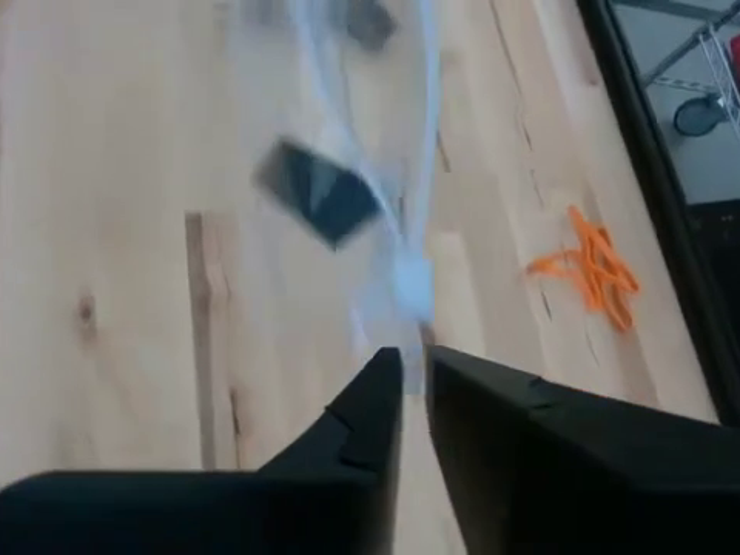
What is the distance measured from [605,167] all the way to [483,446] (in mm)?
397

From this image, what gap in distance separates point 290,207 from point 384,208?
0.203ft

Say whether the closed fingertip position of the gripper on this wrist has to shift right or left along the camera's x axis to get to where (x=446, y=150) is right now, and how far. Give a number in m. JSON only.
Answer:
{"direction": "right", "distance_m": 0.045}

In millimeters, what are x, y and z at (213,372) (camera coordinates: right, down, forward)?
(-82, 50, 260)

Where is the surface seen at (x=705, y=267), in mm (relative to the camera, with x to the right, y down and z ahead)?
(260, -8, 388)

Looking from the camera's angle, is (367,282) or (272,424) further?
(367,282)

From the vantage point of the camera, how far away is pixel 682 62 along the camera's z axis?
1250mm

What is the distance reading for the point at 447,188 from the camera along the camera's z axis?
1.146 feet

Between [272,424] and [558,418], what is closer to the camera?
[558,418]

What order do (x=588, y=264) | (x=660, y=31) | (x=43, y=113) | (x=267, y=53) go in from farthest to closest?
(x=660, y=31) > (x=588, y=264) > (x=267, y=53) > (x=43, y=113)

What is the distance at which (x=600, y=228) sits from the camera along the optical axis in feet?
1.248

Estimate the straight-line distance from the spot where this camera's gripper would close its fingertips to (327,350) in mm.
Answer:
180

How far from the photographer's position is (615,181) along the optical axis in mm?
409

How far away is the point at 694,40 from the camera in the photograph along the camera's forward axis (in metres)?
1.186

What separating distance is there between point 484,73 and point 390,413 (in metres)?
0.383

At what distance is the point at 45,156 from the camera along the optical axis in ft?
0.872

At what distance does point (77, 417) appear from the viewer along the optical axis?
0.233m

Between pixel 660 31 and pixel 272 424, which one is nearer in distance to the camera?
pixel 272 424

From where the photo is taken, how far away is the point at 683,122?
158.5cm

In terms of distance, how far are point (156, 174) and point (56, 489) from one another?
0.914 ft

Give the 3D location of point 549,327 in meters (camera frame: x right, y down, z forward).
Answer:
(0.122, 0.034, 0.341)

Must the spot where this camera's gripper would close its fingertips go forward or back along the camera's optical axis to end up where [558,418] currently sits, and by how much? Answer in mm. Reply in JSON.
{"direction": "back", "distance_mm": 48}

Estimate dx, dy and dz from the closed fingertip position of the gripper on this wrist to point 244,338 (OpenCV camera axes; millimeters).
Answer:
(-77, 14, 162)

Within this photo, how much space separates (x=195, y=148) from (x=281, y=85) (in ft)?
0.250

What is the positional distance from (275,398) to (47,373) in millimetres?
110

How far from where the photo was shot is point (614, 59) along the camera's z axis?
43.9cm

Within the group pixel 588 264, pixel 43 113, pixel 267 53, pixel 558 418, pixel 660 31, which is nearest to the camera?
pixel 558 418
